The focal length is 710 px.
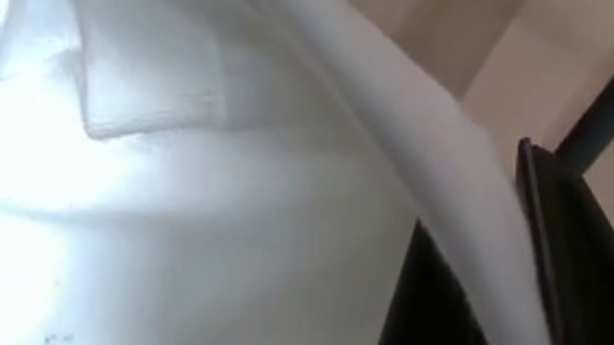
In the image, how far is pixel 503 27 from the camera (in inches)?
27.09

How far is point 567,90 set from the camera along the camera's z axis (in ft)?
2.286

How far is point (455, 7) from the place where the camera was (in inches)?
27.59

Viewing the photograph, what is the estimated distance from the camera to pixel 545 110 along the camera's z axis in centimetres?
72.2

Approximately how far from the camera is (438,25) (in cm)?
72.1
